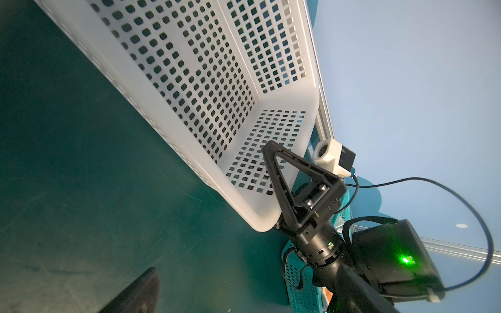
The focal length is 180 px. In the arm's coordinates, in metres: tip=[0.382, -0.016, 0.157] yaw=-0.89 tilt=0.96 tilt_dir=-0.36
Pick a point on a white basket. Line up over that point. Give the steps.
White basket: at (221, 86)
Going straight down, the gripper lands at: (138, 210)
Gap right in the picture ≈ 0.110 m
Gap up in the picture ≈ 0.149 m
Picture right, in the arm's axes = (cos(yaw), sin(yaw)) = (cos(-0.89), sin(-0.89)) = (0.629, -0.777)
Picture up, in the arm's axes = (-sin(yaw), cos(yaw)) = (0.777, 0.629)
Move = gap right · picture right + gap up · picture up = 0.110 · (0.629, -0.777) + 0.149 · (0.777, 0.629) = (0.185, 0.008) m
New position = tip + move = (0.382, -0.016) + (0.185, 0.008) = (0.567, -0.008) m
Distance to move = √(0.185² + 0.008²) = 0.185 m
Lined up before moving (within 0.02 m)? 0.185 ≥ 0.02, so no
